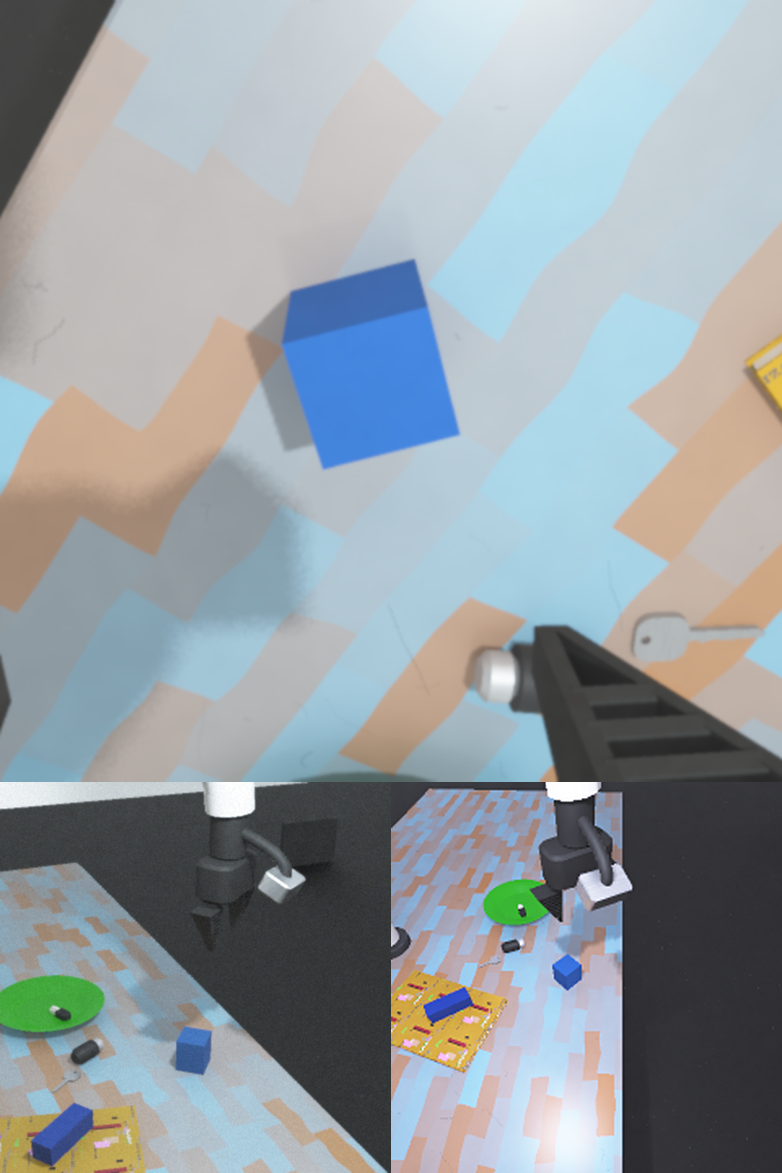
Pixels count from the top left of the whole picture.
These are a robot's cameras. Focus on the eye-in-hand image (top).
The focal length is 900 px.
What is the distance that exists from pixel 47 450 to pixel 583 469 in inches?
7.28

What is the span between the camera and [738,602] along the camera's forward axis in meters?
0.35

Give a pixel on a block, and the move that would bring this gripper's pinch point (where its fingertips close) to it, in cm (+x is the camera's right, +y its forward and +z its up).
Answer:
(367, 365), offset (0.7, 14.3, 3.8)

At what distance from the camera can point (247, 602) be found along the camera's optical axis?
1.098 feet

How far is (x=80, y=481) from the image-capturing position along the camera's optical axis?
1.020ft

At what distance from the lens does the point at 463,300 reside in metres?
0.29

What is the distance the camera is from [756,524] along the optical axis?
333 millimetres

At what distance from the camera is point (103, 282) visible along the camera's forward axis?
28.3cm

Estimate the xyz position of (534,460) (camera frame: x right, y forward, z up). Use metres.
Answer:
(0.051, 0.317, -0.024)

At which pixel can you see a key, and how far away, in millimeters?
(676,636), 347 millimeters

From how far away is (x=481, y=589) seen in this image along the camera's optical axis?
0.34m

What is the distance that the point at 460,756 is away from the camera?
371 millimetres

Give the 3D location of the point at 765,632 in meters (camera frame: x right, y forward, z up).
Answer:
(0.146, 0.349, -0.095)
